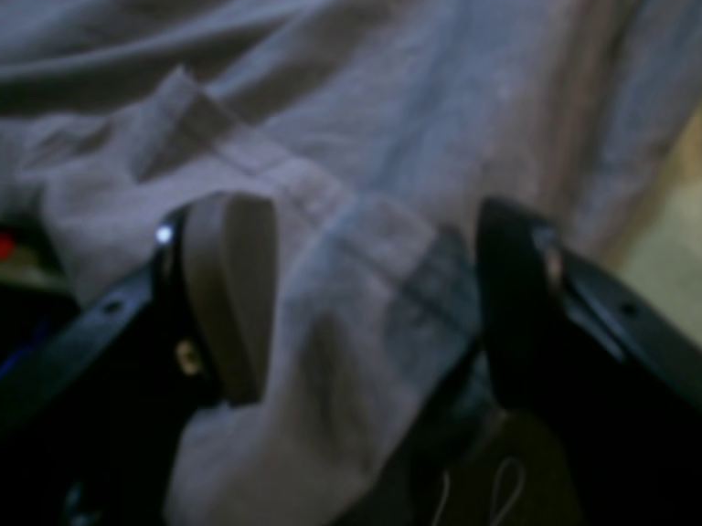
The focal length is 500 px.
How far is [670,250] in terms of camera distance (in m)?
0.127

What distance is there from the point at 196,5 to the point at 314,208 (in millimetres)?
121

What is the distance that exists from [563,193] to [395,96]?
66 mm

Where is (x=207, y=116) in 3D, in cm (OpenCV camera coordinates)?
(-5.0, -5.1, 17.9)

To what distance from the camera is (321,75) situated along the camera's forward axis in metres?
0.179

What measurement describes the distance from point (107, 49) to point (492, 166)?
0.169 meters

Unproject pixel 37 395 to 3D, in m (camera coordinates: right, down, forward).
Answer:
(-0.039, 0.016, 0.063)

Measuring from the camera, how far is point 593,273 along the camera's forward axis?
8.1 cm

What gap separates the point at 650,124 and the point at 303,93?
0.111 m

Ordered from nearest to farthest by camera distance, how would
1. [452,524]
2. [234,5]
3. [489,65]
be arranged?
1. [489,65]
2. [234,5]
3. [452,524]

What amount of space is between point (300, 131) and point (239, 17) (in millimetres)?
60

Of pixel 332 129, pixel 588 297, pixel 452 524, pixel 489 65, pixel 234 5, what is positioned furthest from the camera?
pixel 452 524

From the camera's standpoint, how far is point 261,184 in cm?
16.6

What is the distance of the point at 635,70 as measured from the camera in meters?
0.142

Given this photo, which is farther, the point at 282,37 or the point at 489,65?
the point at 282,37

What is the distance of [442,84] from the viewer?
154 mm

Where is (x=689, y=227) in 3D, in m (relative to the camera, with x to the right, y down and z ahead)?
(0.089, -0.009, 0.128)

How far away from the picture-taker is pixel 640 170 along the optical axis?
0.132 meters

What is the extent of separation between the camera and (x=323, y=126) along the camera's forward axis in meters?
0.173

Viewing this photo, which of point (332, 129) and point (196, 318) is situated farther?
point (332, 129)

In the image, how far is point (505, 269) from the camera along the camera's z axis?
9.2 cm

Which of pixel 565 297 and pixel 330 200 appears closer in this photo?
pixel 565 297

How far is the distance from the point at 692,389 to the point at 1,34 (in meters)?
0.297
